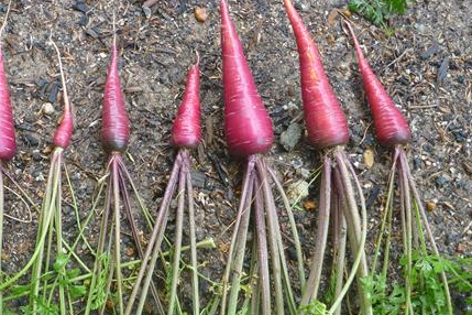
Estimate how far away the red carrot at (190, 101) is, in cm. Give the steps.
Opposite edges: (194, 63), (193, 149)
Actual size ≈ 8.4 cm
Apparent size = √((194 − 193)² + (149 − 63)²) = 86 px
Focal length ≈ 710 px
Depth = focal length × actual size ÷ apparent size = 710 × 8.4 ÷ 86 = 69.3 cm
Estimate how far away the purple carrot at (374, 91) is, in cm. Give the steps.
Opposite edges: (345, 23), (410, 138)
Actual size ≈ 13.1 cm
Apparent size = √((410 − 345)² + (138 − 23)²) = 132 px
Depth = focal length × actual size ÷ apparent size = 710 × 13.1 ÷ 132 = 70.5 cm
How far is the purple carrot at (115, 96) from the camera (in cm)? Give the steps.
Opposite edges: (115, 40), (115, 152)
Actual size ≈ 11.1 cm
Apparent size = 152 − 40 = 112 px
Depth = focal length × actual size ÷ apparent size = 710 × 11.1 ÷ 112 = 70.4 cm
